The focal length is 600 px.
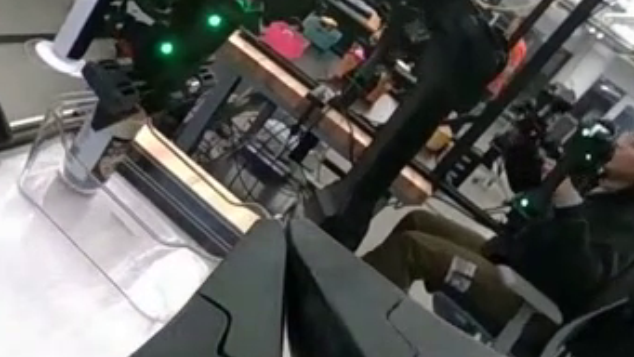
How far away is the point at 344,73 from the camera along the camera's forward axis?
2.06m

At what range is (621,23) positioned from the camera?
457.5cm

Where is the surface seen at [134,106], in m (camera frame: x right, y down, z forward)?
(-0.183, -0.072, 0.583)

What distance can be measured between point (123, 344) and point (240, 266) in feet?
1.74

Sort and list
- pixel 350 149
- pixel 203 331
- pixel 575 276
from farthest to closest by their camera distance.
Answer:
pixel 575 276 → pixel 350 149 → pixel 203 331

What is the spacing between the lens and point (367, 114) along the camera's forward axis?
1.99 m

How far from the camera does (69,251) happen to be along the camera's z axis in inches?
23.86

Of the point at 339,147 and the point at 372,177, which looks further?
the point at 339,147

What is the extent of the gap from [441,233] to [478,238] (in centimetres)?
12.5

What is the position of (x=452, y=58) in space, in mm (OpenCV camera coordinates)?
(137, -124, 639)

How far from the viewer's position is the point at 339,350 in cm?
7.2

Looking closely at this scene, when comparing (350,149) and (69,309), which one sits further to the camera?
(350,149)

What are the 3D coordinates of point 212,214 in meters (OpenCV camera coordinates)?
(-0.148, 0.051, 0.838)

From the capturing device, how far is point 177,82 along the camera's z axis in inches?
24.14

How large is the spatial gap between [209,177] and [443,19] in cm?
45.0

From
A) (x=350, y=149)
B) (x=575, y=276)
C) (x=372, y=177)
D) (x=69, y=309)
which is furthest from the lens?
(x=575, y=276)

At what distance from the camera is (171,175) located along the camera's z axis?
85.3 cm

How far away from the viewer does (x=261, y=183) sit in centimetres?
290.6

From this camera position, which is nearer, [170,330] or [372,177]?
[170,330]

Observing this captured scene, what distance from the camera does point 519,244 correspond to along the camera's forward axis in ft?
6.65

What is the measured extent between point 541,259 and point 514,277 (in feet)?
0.40

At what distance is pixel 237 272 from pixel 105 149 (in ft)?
1.93

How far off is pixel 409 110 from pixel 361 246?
0.19 meters
